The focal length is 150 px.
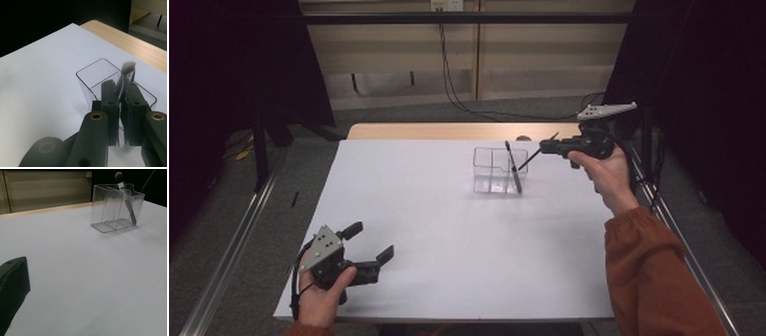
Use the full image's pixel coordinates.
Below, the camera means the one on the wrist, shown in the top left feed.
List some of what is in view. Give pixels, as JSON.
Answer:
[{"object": "clear divided plastic container", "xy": [96, 74]}]

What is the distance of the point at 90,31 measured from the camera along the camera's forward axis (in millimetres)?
602

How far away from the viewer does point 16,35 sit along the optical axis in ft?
2.822

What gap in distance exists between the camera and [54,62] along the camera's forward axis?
0.469 metres

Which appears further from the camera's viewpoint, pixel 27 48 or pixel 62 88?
pixel 27 48

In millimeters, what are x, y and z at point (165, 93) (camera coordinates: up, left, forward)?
(-21, -174, 299)

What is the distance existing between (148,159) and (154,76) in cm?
30.8

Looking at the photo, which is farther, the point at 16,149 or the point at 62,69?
the point at 62,69

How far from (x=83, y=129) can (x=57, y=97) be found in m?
0.315

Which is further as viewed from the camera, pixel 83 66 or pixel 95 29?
pixel 95 29

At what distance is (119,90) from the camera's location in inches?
3.32

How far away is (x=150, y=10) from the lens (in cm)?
143.0

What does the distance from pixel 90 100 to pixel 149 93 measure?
10.6 cm

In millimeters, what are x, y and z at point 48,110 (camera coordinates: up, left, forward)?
(-60, 75, 349)

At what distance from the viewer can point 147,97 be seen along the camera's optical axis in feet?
0.652

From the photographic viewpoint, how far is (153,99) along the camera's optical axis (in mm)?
190

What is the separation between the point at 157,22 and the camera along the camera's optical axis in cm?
169.1

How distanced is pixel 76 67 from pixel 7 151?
25.0 cm
